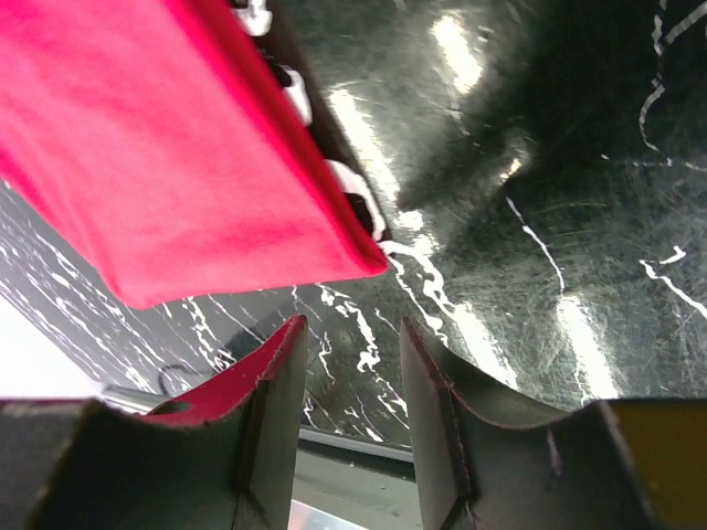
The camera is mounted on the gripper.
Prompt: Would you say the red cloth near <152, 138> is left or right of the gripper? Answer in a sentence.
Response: I'm going with left.

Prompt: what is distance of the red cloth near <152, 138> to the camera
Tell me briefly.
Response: Depth: 173 mm.

